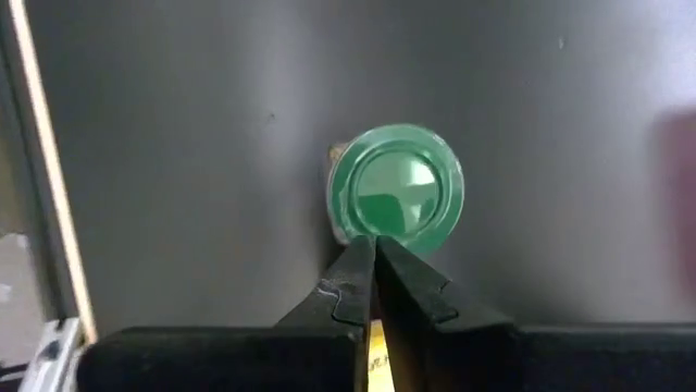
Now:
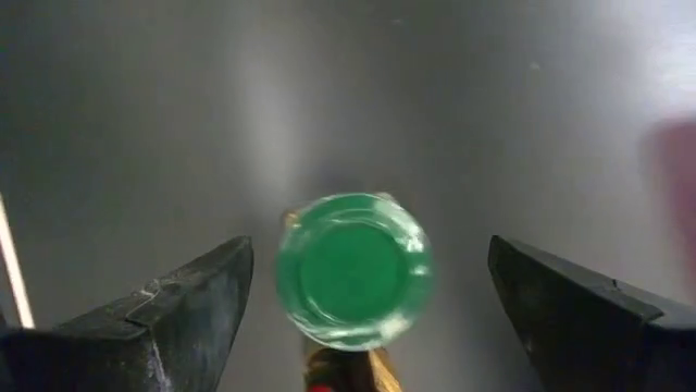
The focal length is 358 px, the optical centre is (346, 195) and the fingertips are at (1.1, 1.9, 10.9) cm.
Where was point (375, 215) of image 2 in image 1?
[418, 146]
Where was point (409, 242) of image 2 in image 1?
[449, 171]
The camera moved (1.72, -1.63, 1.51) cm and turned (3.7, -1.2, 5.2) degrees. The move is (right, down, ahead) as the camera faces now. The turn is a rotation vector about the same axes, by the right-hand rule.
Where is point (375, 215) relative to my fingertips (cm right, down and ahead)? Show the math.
Same point in image 1: (418, 146)
Lens distortion: small
Without the rotation = (418, 146) rotated by (-3.7, 1.2, -5.2) degrees = (422, 163)
Parallax in y = 163 - 215 = -52 px
Pixels from centre = 163 - 195 = -32 px
Depth = (focal length * move down - pixels from centre * move ahead) / parallax = (358 * (-1.63) - (-32) * 1.51) / (-52) = (-583.54 - (-48.32)) / (-52) = -535.22 / (-52) = 10.3 cm
Right of the camera = (x - centre x) * depth / focal length = (375 - 346) * 10.3 / 358 = 0.8 cm
Down from the camera = (y - centre y) * depth / focal length = (215 - 195) * 10.3 / 358 = 0.6 cm
Offset = (right, down, depth) - fingertips = (0.8, 0.6, 10.3) - (1.1, 1.9, 10.9) = (-0.3, -1.3, -0.6) cm
Between the fingers? maybe
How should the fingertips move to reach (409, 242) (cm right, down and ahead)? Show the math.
Same point in image 1: (449, 171)
Lens distortion: small
Without the rotation = (449, 171) rotated by (-3.7, 1.2, -5.2) degrees = (455, 184)
Parallax in y = 184 - 242 = -58 px
Pixels from centre = 184 - 195 = -11 px
Depth = (focal length * move down - pixels from centre * move ahead) / parallax = (358 * (-1.63) - (-11) * 1.51) / (-58) = (-583.54 - (-16.61)) / (-58) = -566.93 / (-58) = 9.8 cm
Right of the camera = (x - centre x) * depth / focal length = (409 - 346) * 9.8 / 358 = 1.7 cm
Down from the camera = (y - centre y) * depth / focal length = (242 - 195) * 9.8 / 358 = 1.3 cm
Offset = (right, down, depth) - fingertips = (1.7, 1.3, 9.8) - (1.1, 1.9, 10.9) = (0.6, -0.6, -1.1) cm
Between the fingers? yes
